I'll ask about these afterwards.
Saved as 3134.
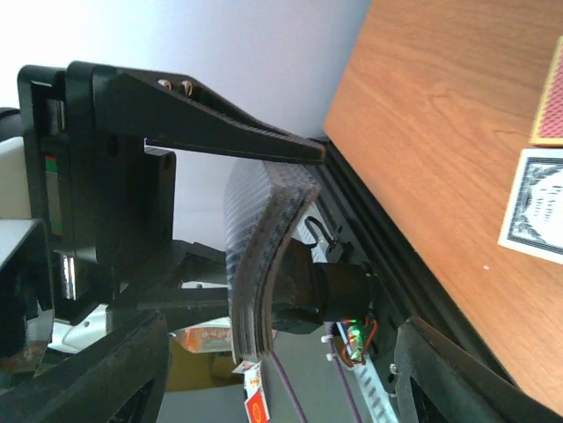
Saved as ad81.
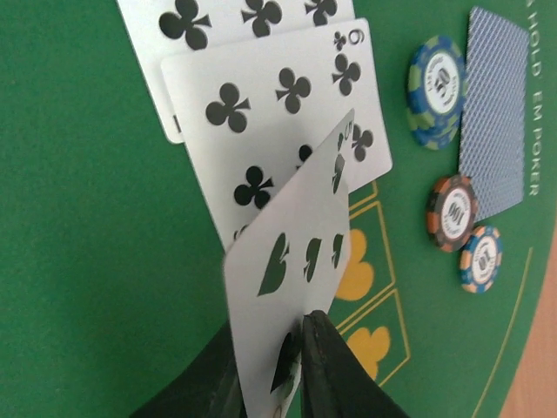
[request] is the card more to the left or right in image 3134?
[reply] right
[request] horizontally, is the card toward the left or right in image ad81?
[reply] left
